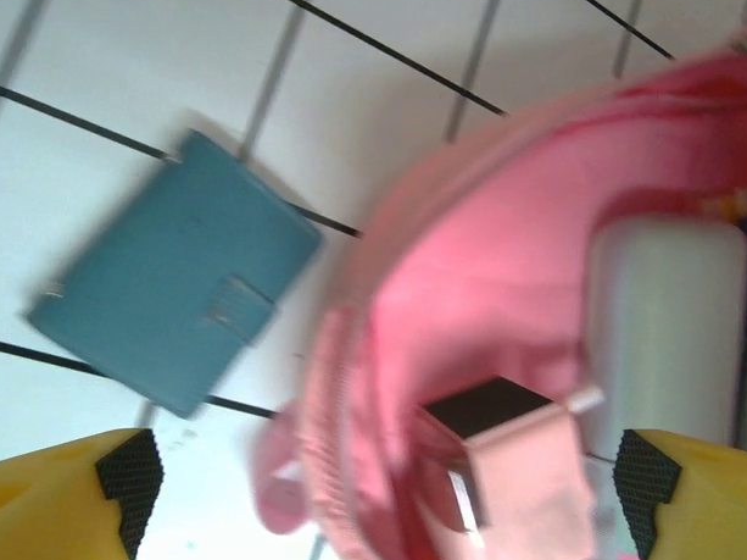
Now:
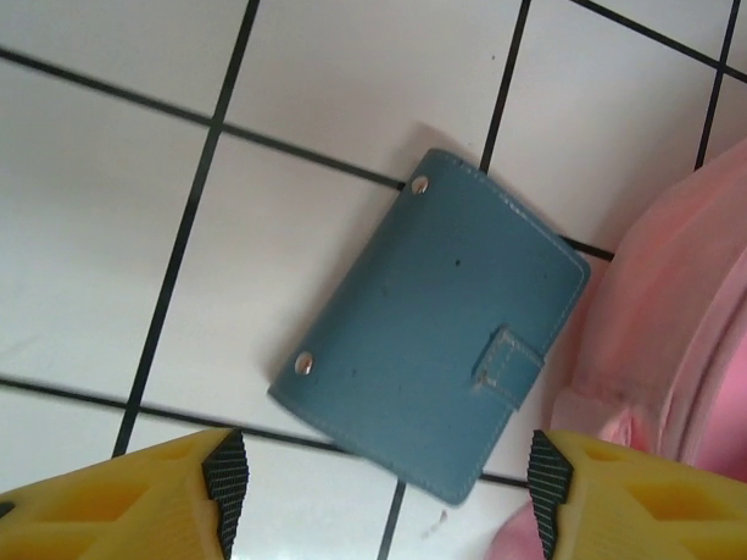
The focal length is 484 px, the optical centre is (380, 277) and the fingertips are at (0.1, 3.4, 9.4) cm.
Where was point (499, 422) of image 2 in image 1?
[228, 353]
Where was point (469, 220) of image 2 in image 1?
[210, 186]
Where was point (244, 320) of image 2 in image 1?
[8, 255]
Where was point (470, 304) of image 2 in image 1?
[206, 254]
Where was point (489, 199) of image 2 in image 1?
[228, 170]
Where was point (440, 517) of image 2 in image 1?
[183, 434]
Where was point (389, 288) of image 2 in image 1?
[133, 235]
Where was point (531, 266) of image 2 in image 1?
[263, 228]
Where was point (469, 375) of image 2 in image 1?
[200, 311]
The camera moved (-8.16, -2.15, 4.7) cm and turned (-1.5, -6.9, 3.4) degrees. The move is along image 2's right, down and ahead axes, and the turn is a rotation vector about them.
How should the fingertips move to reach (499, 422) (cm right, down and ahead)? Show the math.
Match in image 1: (228, 353)
Lens distortion: small
Corrected for the turn = (228, 353) rotated by (1.5, 6.9, -3.4) degrees = (295, 345)
Disparity in x = 295 - 499 = -204 px
Pixels from centre = 295 - 380 = -85 px
Depth = (focal length * move right - pixels from centre * move ahead) / disparity = (484 * (-8.16) - (-85) * 4.7) / (-204) = (-3949.44 - (-399.5)) / (-204) = -3549.94 / (-204) = 17.4 cm
Right of the camera = (x - centre x) * depth / focal length = (499 - 380) * 17.4 / 484 = 4.3 cm
Down from the camera = (y - centre y) * depth / focal length = (422 - 277) * 17.4 / 484 = 5.2 cm
Offset = (right, down, depth) - fingertips = (4.3, 5.2, 17.4) - (0.1, 3.4, 9.4) = (4.2, 1.8, 8.0) cm
Between the fingers? no
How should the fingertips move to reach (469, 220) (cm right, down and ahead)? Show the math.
Match in image 1: (210, 186)
Lens distortion: small
Corrected for the turn = (210, 186) rotated by (1.5, 6.9, -3.4) degrees = (267, 184)
Disparity in x = 267 - 469 = -202 px
Pixels from centre = 267 - 380 = -113 px
Depth = (focal length * move right - pixels from centre * move ahead) / disparity = (484 * (-8.16) - (-113) * 4.7) / (-202) = (-3949.44 - (-531.1)) / (-202) = -3418.34 / (-202) = 16.9 cm
Right of the camera = (x - centre x) * depth / focal length = (469 - 380) * 16.9 / 484 = 3.1 cm
Down from the camera = (y - centre y) * depth / focal length = (220 - 277) * 16.9 / 484 = -2.0 cm
Offset = (right, down, depth) - fingertips = (3.1, -2.0, 16.9) - (0.1, 3.4, 9.4) = (3.0, -5.4, 7.5) cm
Between the fingers? no
